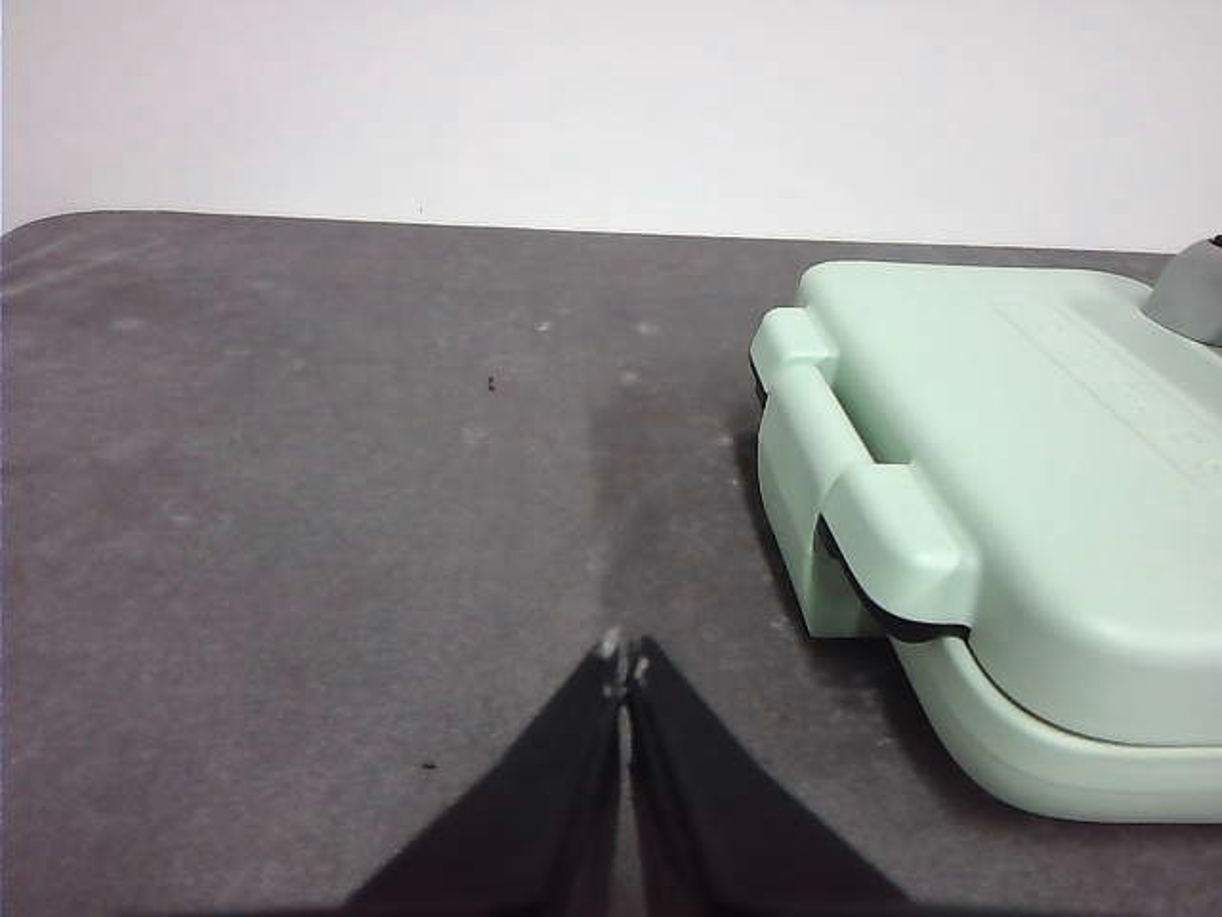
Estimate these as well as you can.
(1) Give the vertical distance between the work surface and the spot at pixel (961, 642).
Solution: 2.3 in.
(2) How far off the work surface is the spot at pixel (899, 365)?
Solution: 3.4 in.
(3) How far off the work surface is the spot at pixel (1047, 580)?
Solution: 3.3 in.
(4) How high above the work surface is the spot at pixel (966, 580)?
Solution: 2.9 in.
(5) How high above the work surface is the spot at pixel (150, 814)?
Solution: 0.0 in.
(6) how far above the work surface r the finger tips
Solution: 4.8 in.
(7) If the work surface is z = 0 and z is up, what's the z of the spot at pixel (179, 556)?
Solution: 0.0 in.
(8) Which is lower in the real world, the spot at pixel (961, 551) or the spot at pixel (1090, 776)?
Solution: The spot at pixel (1090, 776).
